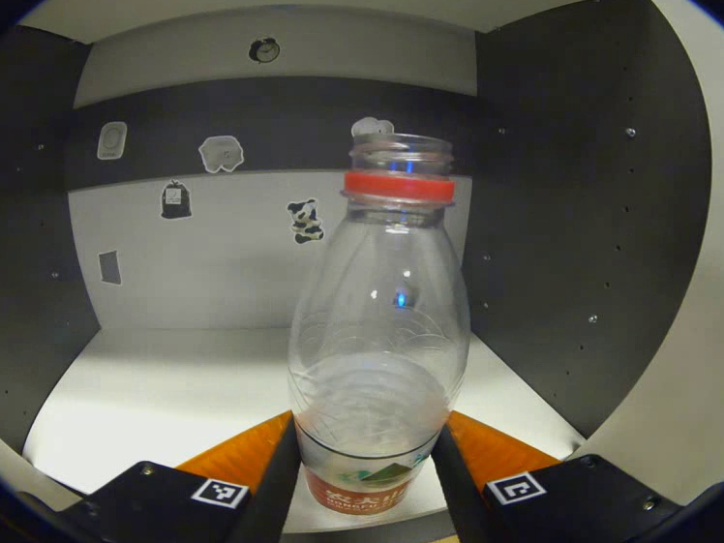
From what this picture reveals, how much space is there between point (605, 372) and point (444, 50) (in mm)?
417

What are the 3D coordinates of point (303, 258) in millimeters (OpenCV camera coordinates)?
(-65, -16, 337)

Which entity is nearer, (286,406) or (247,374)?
(286,406)

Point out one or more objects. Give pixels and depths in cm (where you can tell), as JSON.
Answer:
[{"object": "white cabinet shelf", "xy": [170, 394], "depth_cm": 22.9}, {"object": "clear bottle", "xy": [378, 316]}]

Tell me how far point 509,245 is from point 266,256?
25.9 centimetres

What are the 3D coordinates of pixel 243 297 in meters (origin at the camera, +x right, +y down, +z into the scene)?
(-0.137, 0.035, 0.338)

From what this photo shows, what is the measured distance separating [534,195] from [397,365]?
256 millimetres

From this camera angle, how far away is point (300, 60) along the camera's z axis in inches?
9.84

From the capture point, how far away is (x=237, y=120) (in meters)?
0.261

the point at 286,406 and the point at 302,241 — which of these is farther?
the point at 302,241

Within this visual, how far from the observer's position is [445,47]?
275mm

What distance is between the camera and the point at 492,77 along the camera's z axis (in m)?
0.270

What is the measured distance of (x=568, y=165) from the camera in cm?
20.2

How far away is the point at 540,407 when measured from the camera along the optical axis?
227 millimetres

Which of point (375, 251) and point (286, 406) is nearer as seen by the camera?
point (375, 251)

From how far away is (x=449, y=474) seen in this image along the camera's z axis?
86 mm

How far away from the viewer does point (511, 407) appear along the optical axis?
9.16 inches

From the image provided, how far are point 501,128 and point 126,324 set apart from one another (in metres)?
0.525
